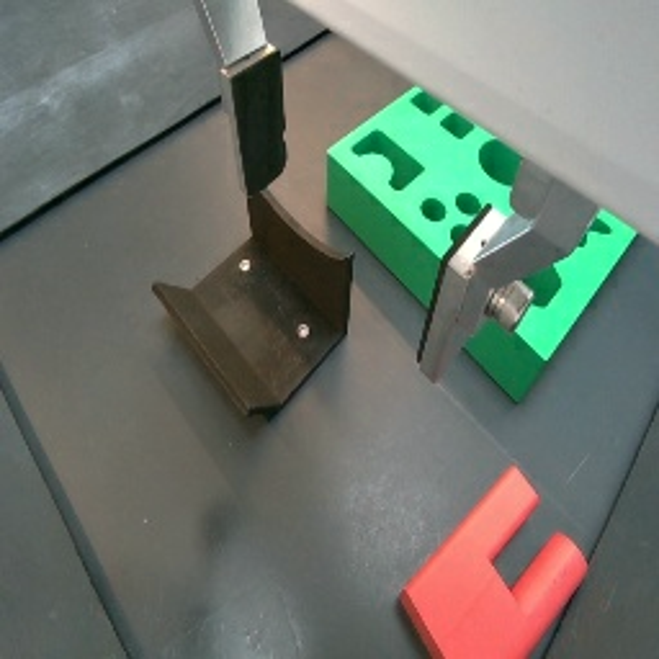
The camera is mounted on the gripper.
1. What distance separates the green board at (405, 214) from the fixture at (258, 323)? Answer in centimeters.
14.1 cm
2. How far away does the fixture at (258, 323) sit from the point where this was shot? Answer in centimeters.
33.9 cm
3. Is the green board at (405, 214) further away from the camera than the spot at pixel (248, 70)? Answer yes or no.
Yes
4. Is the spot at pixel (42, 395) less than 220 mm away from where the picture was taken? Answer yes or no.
No
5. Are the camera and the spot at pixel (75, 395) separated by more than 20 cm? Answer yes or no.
Yes
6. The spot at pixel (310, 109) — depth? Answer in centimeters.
48.5 cm
